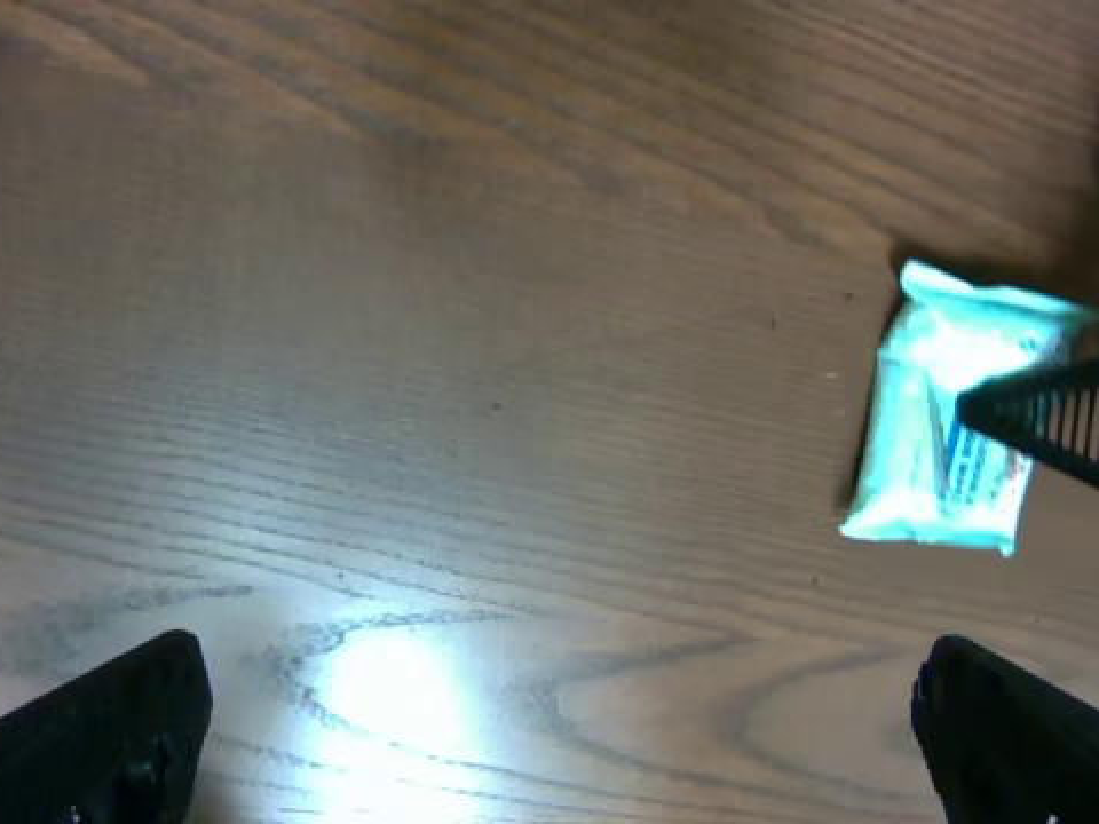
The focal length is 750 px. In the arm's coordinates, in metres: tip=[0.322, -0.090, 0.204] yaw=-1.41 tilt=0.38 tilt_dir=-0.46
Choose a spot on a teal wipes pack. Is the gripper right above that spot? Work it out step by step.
Teal wipes pack: at (946, 479)
Where the gripper would land: (432, 419)
Gap right in the picture ≈ 0.232 m
Gap up in the picture ≈ -0.031 m
Picture right, in the arm's axes = (cos(yaw), sin(yaw)) = (cos(-1.41), sin(-1.41)) = (0.160, -0.987)
Picture up, in the arm's axes = (-sin(yaw), cos(yaw)) = (0.987, 0.160)
Move = gap right × picture right + gap up × picture up = 0.232 × (0.160, -0.987) + (-0.031) × (0.987, 0.160) = (0.007, -0.234) m
New position = tip + move = (0.322, -0.090) + (0.007, -0.234) = (0.329, -0.324) m
Length of the move = √(0.007² + (-0.234)²) = 0.234 m
Lined up (within 0.02 m)? 0.234 ≥ 0.02, so no
